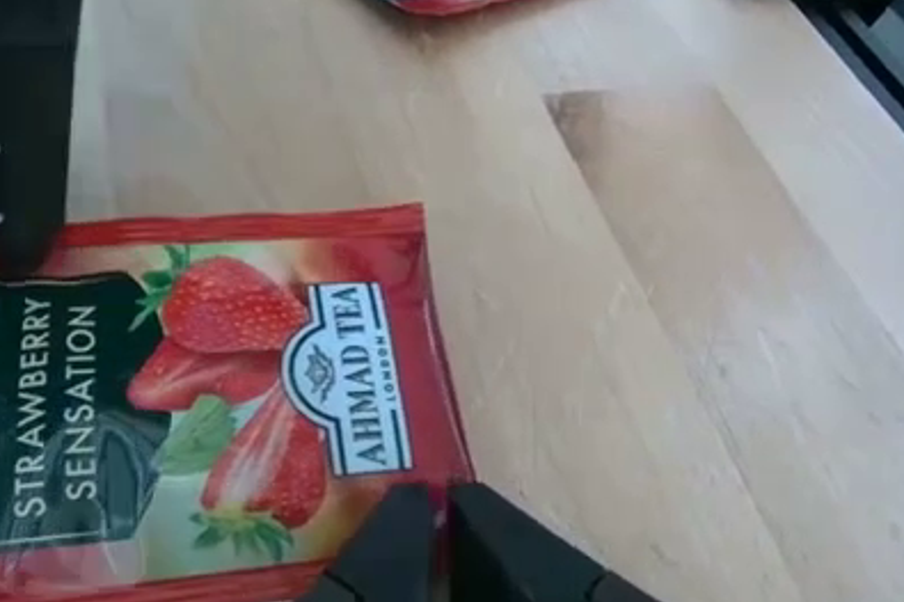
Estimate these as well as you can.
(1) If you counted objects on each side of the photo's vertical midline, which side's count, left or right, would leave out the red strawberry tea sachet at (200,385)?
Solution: right
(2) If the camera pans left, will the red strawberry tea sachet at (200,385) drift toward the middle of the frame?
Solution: yes
